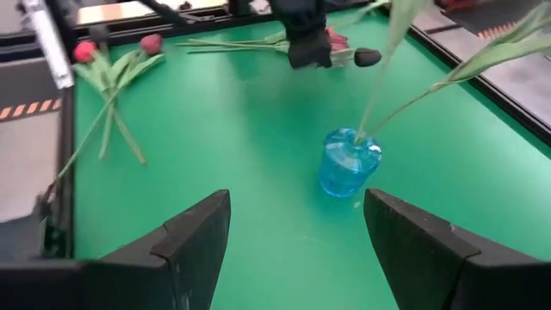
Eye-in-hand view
Operator: How far ahead of the fingertips is the blue vase, measured along the gripper's pointing direction?
Robot: About 0.205 meters
Operator: What's the left-right separation from the fingertips to the blue vase?
Robot: Right 0.078 meters
